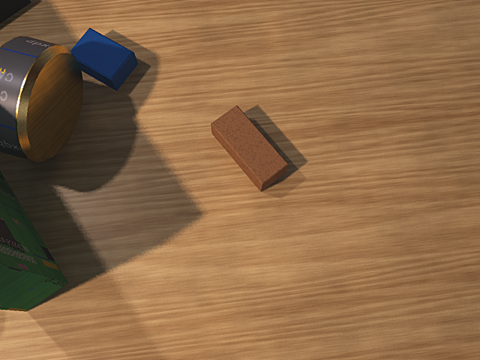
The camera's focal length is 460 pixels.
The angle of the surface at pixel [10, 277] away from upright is 0°.
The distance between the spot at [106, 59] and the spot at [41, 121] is 83 millimetres.
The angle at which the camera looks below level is 72°.
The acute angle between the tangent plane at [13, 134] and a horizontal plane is 56°.
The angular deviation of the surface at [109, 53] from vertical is 90°.
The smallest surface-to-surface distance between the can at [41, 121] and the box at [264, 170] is 106 millimetres.
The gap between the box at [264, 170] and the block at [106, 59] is 87 millimetres.
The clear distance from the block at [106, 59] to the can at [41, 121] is 11 millimetres.
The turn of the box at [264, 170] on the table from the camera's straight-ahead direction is 42°.
